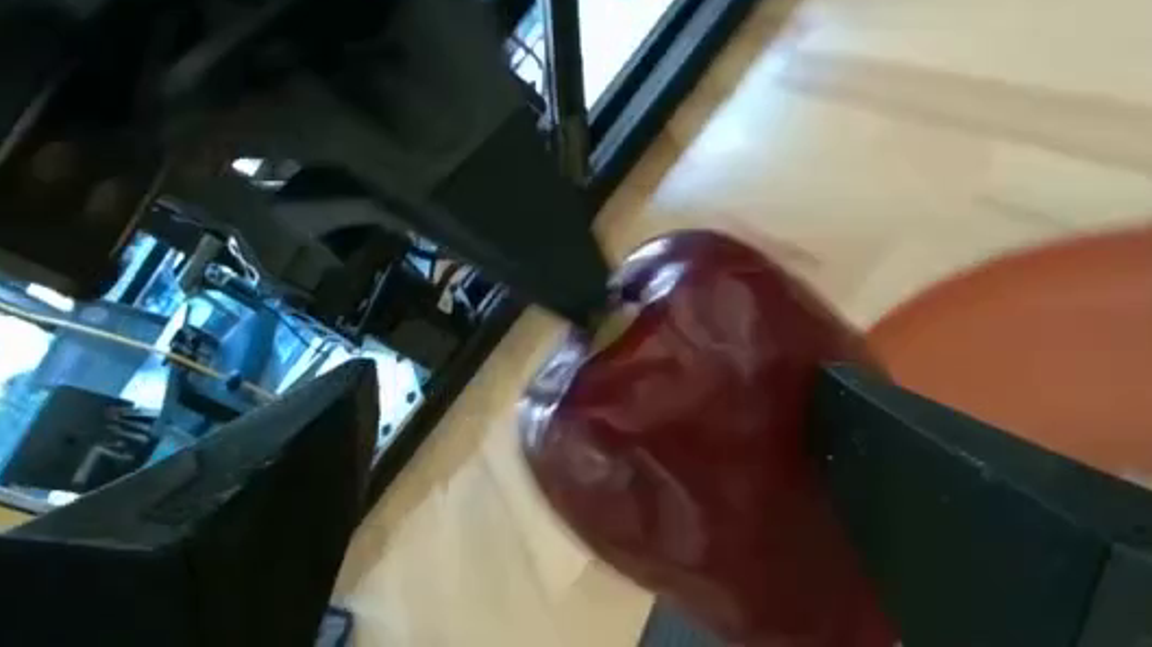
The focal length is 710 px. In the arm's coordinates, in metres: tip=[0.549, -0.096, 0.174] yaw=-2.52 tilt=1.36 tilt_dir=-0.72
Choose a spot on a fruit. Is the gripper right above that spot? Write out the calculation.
Fruit: at (695, 406)
Going straight down, the gripper lands at: (613, 400)
Gap right in the picture ≈ 0.009 m
Gap up in the picture ≈ -0.001 m
Picture right, in the arm's axes = (cos(yaw), sin(yaw)) = (cos(-2.52), sin(-2.52)) = (-0.813, -0.582)
Picture up, in the arm's axes = (-sin(yaw), cos(yaw)) = (0.582, -0.813)
Move = gap right · picture right + gap up · picture up = 0.009 · (-0.813, -0.582) + (-0.001) · (0.582, -0.813) = (-0.008, -0.004) m
New position = tip + move = (0.549, -0.096) + (-0.008, -0.004) = (0.541, -0.100) m
Distance to move = √((-0.008)² + (-0.004)²) = 0.009 m
Lined up (within 0.02 m)? 0.009 < 0.02, so yes
